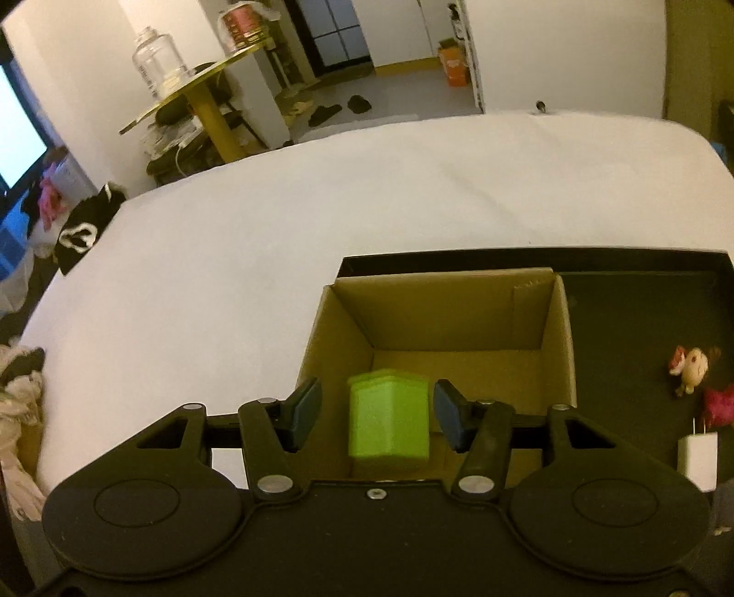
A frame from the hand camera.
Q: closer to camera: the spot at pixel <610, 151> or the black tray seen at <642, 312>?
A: the black tray seen at <642, 312>
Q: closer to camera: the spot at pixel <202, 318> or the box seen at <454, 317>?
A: the box seen at <454, 317>
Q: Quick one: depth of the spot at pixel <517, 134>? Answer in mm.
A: 456 mm
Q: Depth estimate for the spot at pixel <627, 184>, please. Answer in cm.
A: 33.3 cm
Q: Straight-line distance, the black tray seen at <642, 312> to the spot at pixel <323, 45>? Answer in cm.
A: 319.8 cm
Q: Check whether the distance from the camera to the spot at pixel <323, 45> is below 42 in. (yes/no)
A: no
